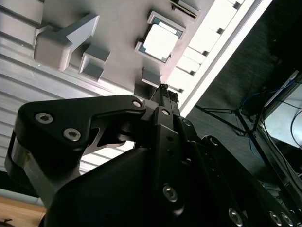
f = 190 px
additional distance the surface at column 203, row 107 beyond the surface at column 126, row 205: 134.3 centimetres
additional distance the surface at column 273, row 5 beyond the surface at column 103, row 90: 65.6 centimetres
additional distance the surface at column 238, row 116 beyond the cpu at column 160, row 41: 95.0 centimetres
additional distance the surface at column 293, row 104 beyond the surface at column 114, row 200: 114.7 centimetres
3D distance between the surface at column 273, row 5 and the cpu at column 160, row 41: 108.4 centimetres
